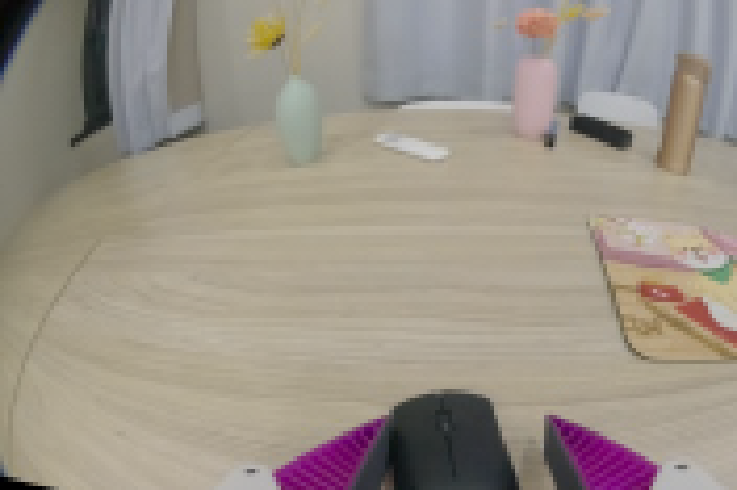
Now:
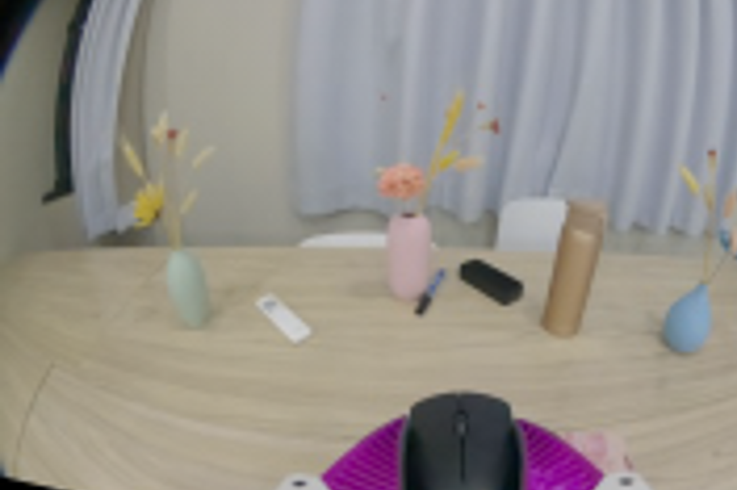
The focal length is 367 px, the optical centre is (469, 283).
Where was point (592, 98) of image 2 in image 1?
[654, 8]
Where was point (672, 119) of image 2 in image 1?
[723, 35]
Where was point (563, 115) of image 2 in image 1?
[629, 20]
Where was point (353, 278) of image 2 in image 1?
[469, 125]
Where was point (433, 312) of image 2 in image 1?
[560, 146]
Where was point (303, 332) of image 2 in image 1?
[441, 153]
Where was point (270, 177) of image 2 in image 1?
[342, 70]
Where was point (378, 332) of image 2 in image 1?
[517, 156]
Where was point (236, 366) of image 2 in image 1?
[370, 180]
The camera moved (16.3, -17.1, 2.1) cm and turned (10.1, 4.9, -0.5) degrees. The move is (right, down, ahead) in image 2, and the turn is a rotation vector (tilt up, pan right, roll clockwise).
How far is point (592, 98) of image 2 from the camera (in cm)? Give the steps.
Same point in image 1: (654, 8)
Lens distortion: too large to triangulate
Estimated depth ≈ 102.5 cm
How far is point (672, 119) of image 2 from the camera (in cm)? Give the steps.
Same point in image 1: (723, 35)
Lens distortion: too large to triangulate
Estimated depth ≈ 105.8 cm
